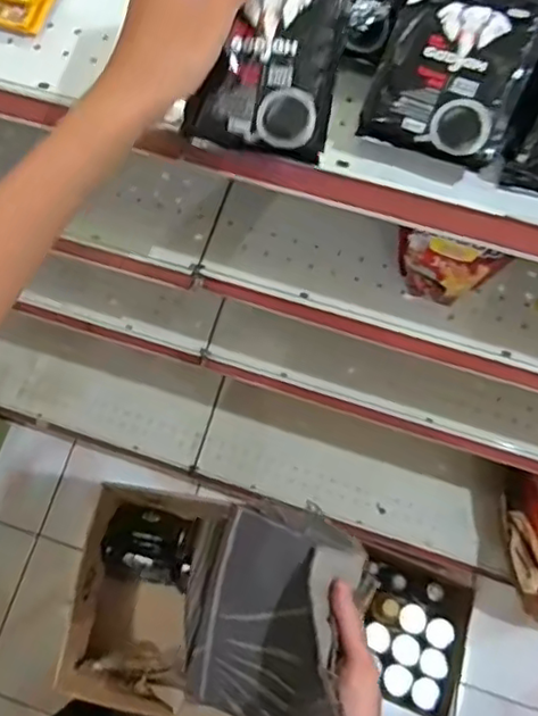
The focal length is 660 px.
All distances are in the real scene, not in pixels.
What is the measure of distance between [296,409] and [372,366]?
14.51 inches

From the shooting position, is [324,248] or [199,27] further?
[324,248]

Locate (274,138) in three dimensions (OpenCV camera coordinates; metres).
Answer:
(0.003, -0.138, 0.406)

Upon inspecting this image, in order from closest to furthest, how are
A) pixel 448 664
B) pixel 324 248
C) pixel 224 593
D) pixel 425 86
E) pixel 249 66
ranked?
pixel 249 66 → pixel 425 86 → pixel 224 593 → pixel 324 248 → pixel 448 664

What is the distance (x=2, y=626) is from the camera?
4.496 ft

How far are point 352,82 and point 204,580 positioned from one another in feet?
1.309

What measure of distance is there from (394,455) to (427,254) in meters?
0.725

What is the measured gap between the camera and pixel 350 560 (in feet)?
1.727

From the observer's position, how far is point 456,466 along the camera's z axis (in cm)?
130.3

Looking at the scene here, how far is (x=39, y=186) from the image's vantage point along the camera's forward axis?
339 millimetres

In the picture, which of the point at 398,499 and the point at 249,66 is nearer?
the point at 249,66

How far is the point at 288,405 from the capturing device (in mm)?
1324

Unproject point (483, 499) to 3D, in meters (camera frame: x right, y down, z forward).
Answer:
(0.378, 0.248, 1.268)

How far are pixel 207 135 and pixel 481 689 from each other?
1.451m

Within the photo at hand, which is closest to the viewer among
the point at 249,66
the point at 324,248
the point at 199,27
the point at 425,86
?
the point at 199,27

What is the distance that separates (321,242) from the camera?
722 mm

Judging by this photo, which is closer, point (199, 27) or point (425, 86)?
point (199, 27)

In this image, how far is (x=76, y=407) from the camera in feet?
4.347

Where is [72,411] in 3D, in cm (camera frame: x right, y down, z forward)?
(-40.0, 10.8, 132.8)

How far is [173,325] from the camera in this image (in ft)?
3.196

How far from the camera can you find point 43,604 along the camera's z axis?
1.394 m

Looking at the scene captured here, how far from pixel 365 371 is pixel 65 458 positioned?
77.0cm

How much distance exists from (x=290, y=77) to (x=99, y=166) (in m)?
0.129
